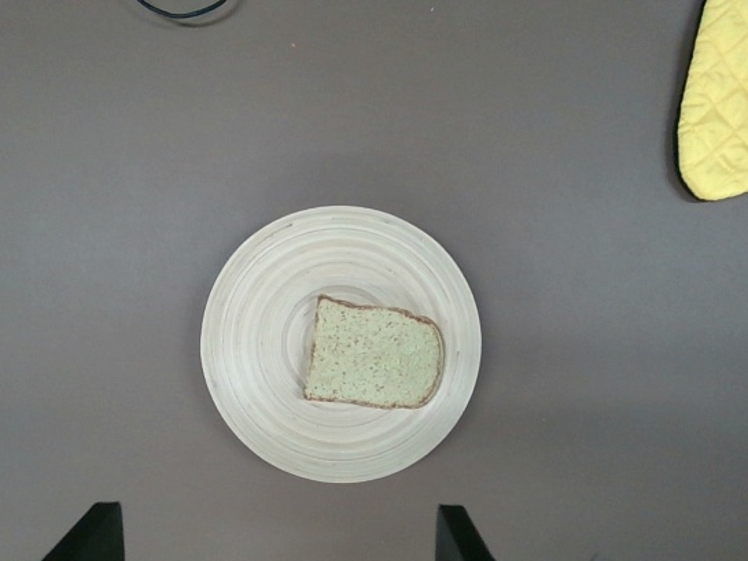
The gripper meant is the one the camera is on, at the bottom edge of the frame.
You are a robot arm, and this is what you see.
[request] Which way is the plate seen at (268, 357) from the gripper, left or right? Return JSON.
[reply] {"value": "left"}
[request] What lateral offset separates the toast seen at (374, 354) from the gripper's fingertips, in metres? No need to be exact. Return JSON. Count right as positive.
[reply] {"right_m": 0.08}
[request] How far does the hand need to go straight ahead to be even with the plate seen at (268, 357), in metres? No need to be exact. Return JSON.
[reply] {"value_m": 0.44}
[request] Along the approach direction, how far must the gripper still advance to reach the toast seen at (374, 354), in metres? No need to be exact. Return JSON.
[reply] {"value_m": 0.42}
